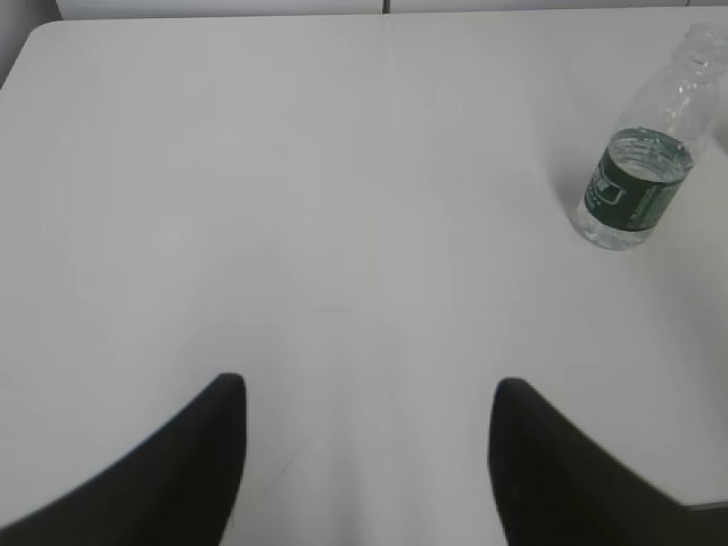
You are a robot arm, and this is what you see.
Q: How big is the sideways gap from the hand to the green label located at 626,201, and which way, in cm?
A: 17.6 centimetres to the right.
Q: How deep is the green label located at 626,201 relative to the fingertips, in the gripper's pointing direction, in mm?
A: About 280 millimetres.
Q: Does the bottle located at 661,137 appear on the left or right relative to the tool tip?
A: Right.
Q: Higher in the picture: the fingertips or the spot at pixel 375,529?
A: The fingertips.
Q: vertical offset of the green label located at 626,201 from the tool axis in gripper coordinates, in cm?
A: 2.9 centimetres down.
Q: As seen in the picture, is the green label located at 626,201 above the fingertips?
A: Yes.
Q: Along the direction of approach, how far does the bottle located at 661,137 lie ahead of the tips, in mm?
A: About 262 millimetres.
